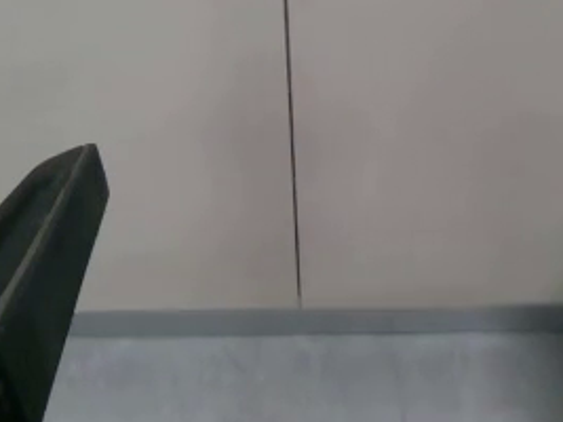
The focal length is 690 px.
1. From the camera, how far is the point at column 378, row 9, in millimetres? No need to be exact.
~586mm.
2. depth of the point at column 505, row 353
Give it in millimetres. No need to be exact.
~902mm.
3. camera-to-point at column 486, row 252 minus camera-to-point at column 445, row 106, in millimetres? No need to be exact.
~126mm.
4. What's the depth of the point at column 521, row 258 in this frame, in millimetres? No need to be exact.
~776mm.
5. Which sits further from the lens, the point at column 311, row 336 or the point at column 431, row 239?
The point at column 311, row 336.
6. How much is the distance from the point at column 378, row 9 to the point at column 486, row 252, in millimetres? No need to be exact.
~326mm.
